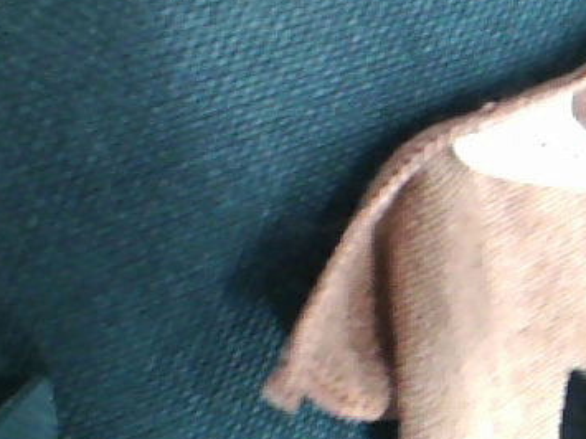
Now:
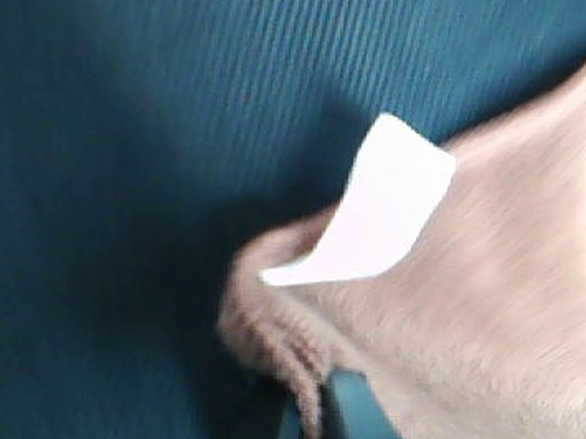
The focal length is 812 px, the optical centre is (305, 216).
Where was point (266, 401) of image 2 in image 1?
on the gripper
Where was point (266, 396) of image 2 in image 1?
on the gripper
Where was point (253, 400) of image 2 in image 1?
on the gripper
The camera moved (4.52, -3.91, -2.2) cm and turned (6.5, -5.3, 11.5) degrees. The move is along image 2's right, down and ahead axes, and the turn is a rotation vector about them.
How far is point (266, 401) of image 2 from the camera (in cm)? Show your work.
Same point in image 1: it moves with the camera, so can't triangulate
Depth by eye ≈ 10.5 cm
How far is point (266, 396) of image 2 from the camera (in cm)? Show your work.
Same point in image 1: it moves with the camera, so can't triangulate
Depth by eye ≈ 10.6 cm
